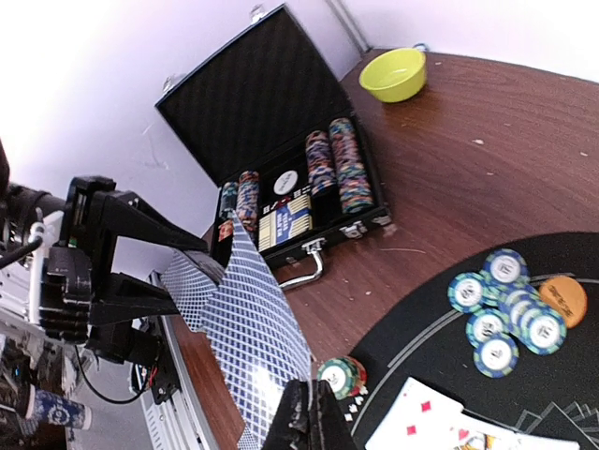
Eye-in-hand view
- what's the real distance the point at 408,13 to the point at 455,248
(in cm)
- 45.6 cm.
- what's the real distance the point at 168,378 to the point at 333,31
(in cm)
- 76.5 cm.
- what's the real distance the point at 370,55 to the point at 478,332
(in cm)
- 60.9 cm.
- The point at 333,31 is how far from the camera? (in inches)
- 24.7 in.
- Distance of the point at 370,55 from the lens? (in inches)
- 25.0 in.
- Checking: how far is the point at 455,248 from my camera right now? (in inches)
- 12.2 in.
